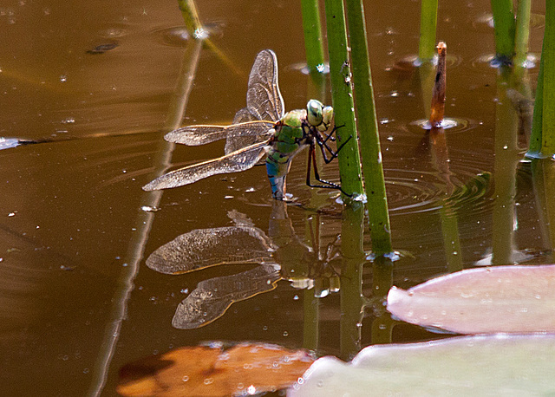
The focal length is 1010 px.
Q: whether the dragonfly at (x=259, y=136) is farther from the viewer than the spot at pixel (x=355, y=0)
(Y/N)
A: Y
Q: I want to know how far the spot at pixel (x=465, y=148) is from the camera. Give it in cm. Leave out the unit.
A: 39.5
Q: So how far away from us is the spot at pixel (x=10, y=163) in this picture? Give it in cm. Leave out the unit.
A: 40.5
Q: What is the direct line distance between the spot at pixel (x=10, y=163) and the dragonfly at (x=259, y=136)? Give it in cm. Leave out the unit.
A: 10.3
